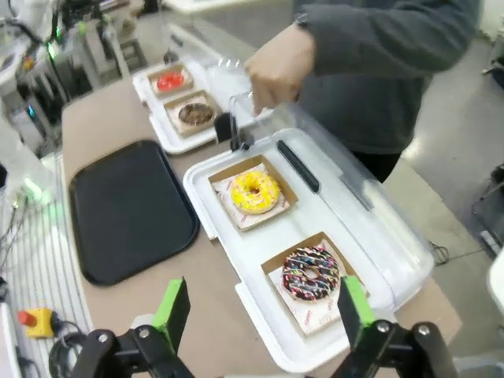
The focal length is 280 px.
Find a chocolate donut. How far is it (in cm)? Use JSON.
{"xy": [313, 259], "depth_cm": 44.2}
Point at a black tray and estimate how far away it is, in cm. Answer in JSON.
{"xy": [134, 216], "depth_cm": 56.2}
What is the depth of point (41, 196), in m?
0.771
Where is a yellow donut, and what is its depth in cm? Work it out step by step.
Position in the image: (254, 189)
Opposite edges: (231, 192), (279, 192)
Size in pixels = 279 - 231 = 48 px
Actual size ≈ 9.2 cm
Distance from the camera = focal length * actual size / size in pixels = 280 * 9.2 / 48 = 53.7 cm
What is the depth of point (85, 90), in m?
2.257
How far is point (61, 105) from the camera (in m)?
2.076
